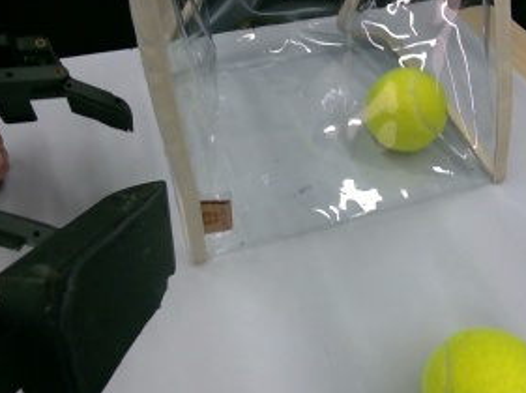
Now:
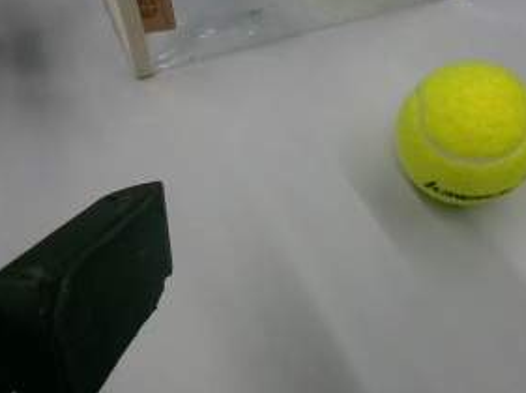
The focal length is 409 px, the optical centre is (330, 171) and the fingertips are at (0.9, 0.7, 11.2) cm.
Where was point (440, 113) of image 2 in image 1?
out of view
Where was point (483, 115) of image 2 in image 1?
out of view
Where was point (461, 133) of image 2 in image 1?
out of view
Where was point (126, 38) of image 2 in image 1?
[188, 239]
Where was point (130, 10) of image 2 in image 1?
[194, 221]
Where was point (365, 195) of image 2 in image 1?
out of view
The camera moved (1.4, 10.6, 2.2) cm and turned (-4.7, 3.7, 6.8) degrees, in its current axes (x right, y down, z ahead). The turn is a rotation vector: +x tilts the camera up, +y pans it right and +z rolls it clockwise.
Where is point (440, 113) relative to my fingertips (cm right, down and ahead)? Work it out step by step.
In image 1: out of view, so can't triangulate
Depth by eye ≈ 16.7 cm
Right of the camera = (x - centre x) × depth / focal length = (440 - 330) × 16.7 / 409 = 4.5 cm
Down from the camera = (y - centre y) × depth / focal length = (113 - 171) × 16.7 / 409 = -2.4 cm
From the fingertips = (right, down, depth) - fingertips = (4.5, -2.4, 16.7) - (0.9, 0.7, 11.2) = (3.6, -3.1, 5.5) cm
Between the fingers? no
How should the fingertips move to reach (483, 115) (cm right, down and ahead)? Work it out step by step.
In image 1: out of view, so can't triangulate
Depth by eye ≈ 16.1 cm
Right of the camera = (x - centre x) × depth / focal length = (483 - 330) × 16.1 / 409 = 6.0 cm
Down from the camera = (y - centre y) × depth / focal length = (115 - 171) × 16.1 / 409 = -2.2 cm
From the fingertips = (right, down, depth) - fingertips = (6.0, -2.2, 16.1) - (0.9, 0.7, 11.2) = (5.1, -2.9, 4.9) cm
Between the fingers? no
